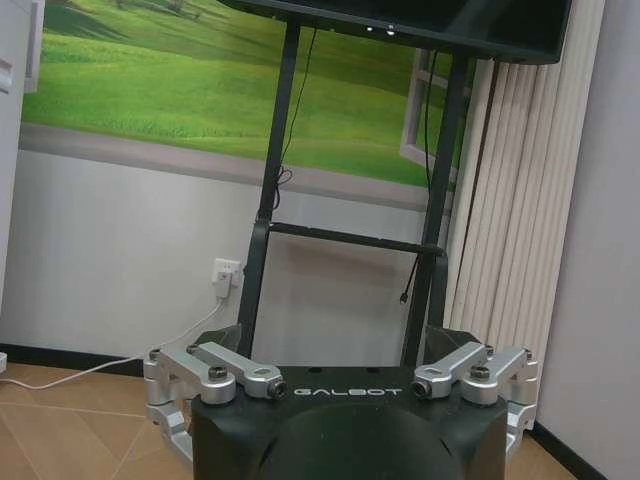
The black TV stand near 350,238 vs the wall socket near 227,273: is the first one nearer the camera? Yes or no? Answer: Yes.
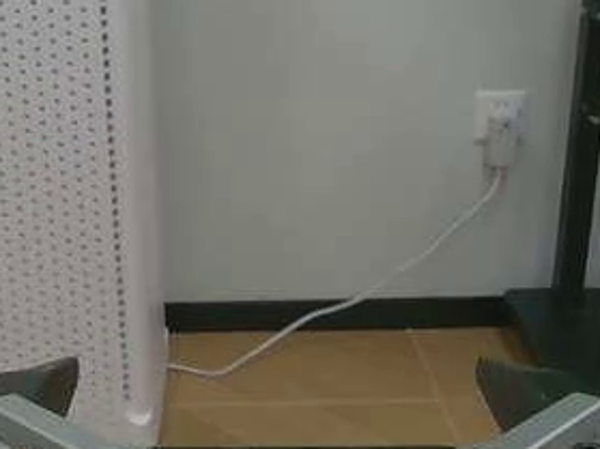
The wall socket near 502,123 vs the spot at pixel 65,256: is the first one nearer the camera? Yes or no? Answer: No.
